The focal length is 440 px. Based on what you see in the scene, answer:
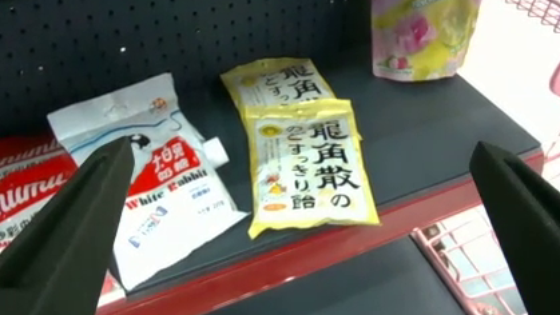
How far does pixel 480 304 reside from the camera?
80.9cm

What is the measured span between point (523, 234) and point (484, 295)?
0.83m

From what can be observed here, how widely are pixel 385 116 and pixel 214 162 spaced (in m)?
0.23

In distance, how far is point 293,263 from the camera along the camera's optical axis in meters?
0.45

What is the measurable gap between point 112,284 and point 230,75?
32.5cm

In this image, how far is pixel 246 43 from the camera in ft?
1.99

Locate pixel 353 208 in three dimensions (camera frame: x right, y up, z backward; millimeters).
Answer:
(74, -52, -441)

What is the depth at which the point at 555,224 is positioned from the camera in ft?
0.31

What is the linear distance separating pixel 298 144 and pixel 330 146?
3.6 centimetres

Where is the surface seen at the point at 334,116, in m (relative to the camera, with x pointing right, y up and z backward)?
(0.067, 0.049, -0.541)

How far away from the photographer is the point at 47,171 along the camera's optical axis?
44.1 centimetres

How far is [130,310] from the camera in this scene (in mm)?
398

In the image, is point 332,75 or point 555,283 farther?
point 332,75

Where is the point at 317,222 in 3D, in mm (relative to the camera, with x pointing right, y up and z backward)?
(37, -65, -431)

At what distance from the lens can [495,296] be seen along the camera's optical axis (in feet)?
2.62

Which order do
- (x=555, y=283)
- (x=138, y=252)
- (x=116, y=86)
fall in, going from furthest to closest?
1. (x=116, y=86)
2. (x=138, y=252)
3. (x=555, y=283)

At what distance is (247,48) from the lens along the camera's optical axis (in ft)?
2.01

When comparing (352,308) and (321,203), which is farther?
(352,308)

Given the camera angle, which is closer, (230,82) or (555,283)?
(555,283)

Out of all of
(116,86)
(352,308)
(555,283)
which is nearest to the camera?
(555,283)

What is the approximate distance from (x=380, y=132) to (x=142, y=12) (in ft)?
1.06

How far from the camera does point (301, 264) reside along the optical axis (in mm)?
452

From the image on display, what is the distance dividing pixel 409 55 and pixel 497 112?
137 mm
